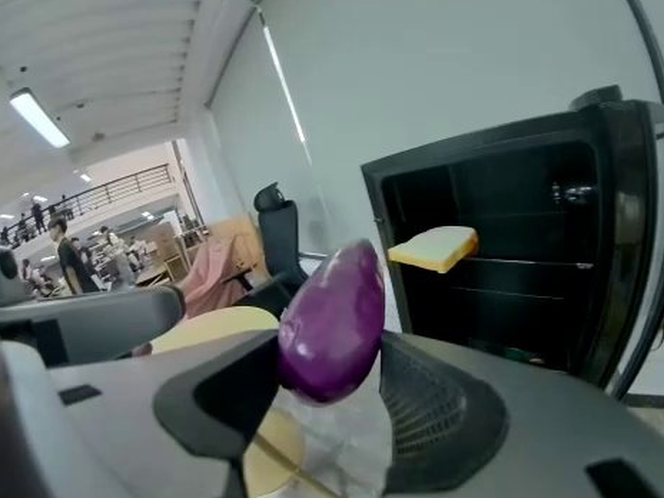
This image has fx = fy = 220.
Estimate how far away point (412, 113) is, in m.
0.83
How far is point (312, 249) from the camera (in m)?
1.88
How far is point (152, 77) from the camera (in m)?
1.76
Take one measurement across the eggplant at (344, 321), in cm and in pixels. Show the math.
Actual size: about 4.9 cm
Opposite edges: (279, 321), (384, 321)
Size in the image = 384 - 279 = 105 px
